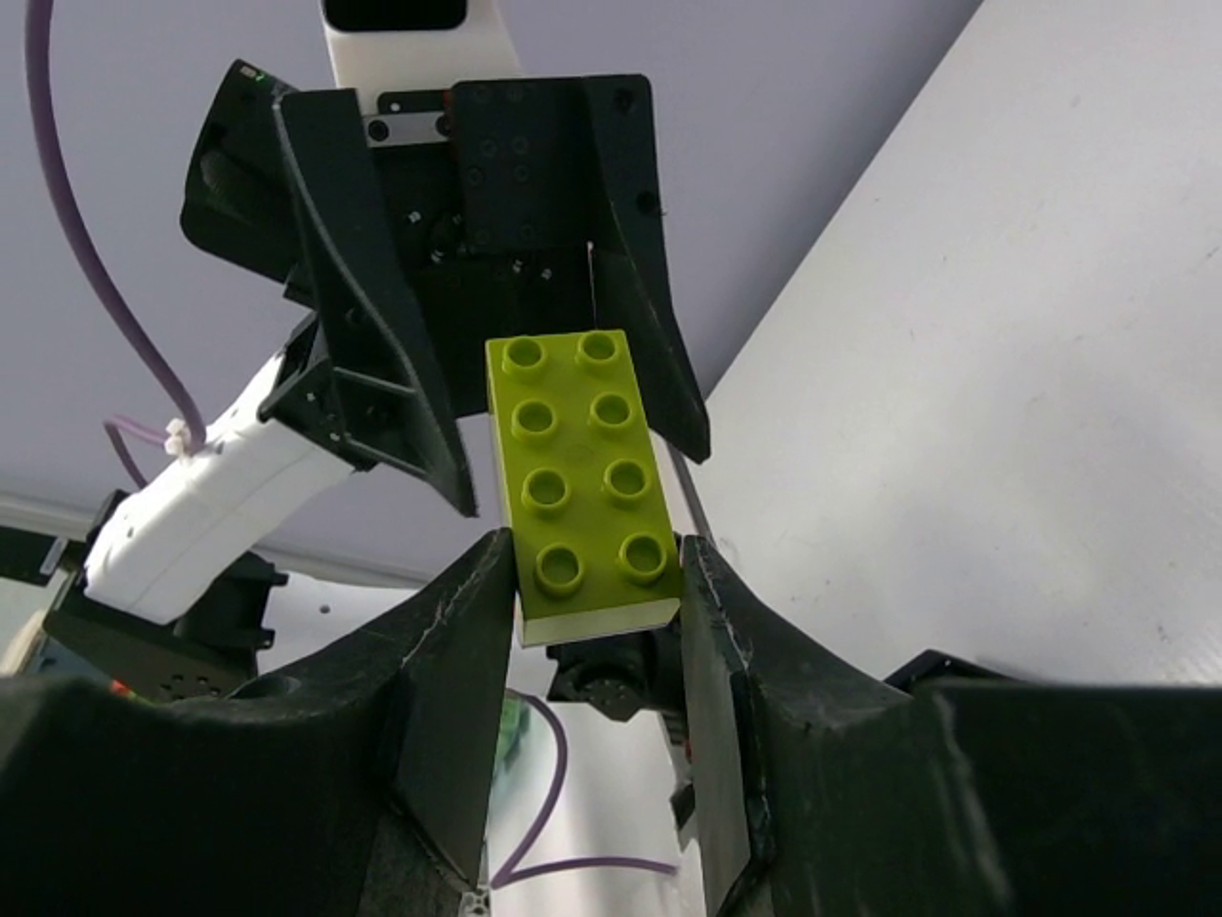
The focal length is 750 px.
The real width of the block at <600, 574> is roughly 3.0 cm.
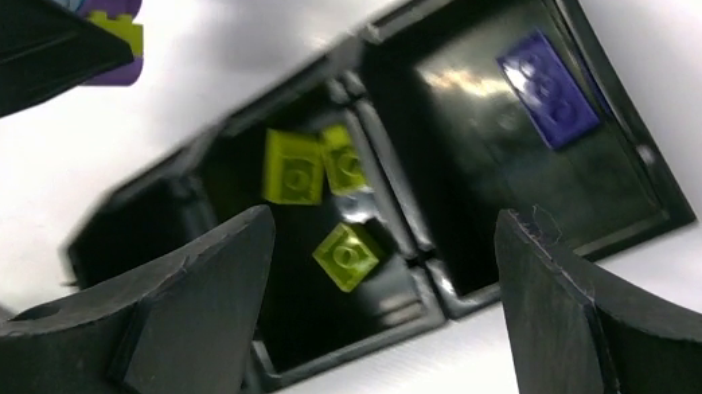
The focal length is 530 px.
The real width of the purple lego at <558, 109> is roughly 3.1 cm.
